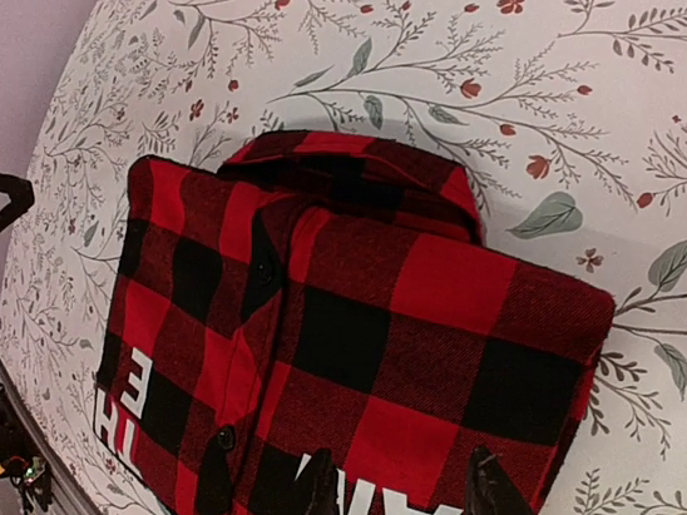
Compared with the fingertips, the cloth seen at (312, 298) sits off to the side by 1.4 in to the left.
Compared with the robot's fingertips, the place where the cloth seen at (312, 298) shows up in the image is higher.
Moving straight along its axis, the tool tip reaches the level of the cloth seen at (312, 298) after 3.5 in.
